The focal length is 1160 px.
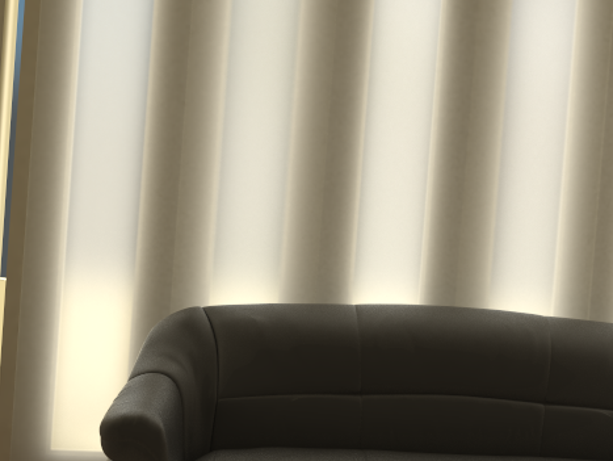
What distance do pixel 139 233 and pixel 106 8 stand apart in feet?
2.82

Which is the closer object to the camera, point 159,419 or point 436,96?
point 159,419

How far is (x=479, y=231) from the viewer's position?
4.58 meters

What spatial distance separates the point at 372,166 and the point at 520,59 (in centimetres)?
73

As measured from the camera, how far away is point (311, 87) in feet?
14.8

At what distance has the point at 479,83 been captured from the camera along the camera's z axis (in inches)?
179

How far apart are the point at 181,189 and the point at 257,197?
11.4 inches

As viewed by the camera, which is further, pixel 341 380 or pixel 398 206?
pixel 398 206

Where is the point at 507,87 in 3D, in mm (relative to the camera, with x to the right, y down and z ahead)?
(793, -566, 4542)

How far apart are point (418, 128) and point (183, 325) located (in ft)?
3.86

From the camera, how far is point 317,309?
14.1 ft

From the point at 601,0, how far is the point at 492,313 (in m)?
1.33

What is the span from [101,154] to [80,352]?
0.76 metres

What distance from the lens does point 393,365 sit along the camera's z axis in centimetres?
418

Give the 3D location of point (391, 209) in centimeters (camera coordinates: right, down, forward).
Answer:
(34, -8, 456)

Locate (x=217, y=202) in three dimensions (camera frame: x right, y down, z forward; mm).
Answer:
(-340, -107, 4548)

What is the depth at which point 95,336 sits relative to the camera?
4.57 metres

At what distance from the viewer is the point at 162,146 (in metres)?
4.53

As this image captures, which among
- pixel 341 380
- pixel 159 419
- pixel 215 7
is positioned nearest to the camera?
pixel 159 419

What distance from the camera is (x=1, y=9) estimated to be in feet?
14.8

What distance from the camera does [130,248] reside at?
4.55 m

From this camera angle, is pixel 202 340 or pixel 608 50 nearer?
pixel 202 340

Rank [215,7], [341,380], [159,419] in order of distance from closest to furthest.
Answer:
[159,419] → [341,380] → [215,7]
